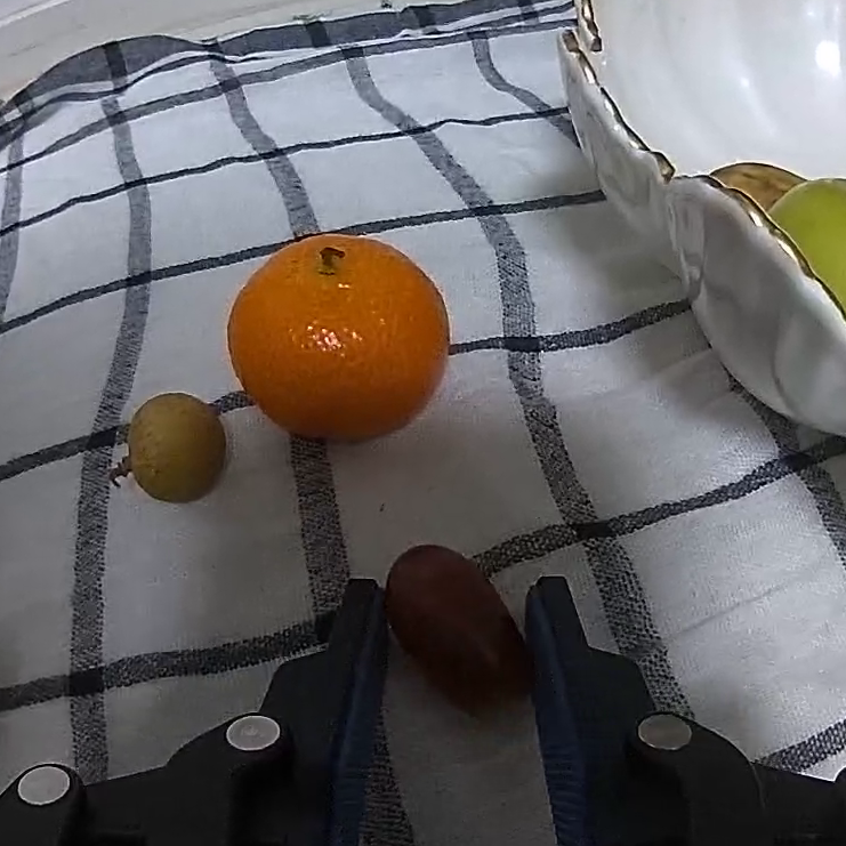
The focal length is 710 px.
1. In a top-bottom mirrored copy of this photo, which side shows the white scalloped bowl at (845, 361), right or left?
Right.
2. In a photo editor, should I drag the small dark red oval fruit at (451, 641) left or right to bring it horizontally closer to the small yellow-green fruit at (177, 446)?
Left.
3. Suppose the small yellow-green fruit at (177, 446) gets nudged to the right in the picture; would it end up more centred?
Yes.
